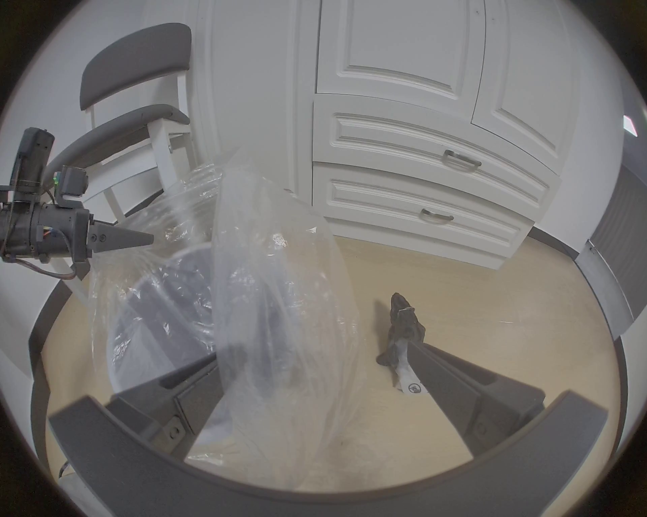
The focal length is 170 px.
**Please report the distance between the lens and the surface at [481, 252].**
51.4cm.

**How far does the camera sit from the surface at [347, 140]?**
39.3cm.

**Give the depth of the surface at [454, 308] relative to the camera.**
42.7cm.

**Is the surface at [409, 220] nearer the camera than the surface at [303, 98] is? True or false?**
False.

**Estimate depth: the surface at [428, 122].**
30.7cm.

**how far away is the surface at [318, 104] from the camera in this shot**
34.3cm.

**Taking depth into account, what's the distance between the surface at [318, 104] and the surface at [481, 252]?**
71.9cm.

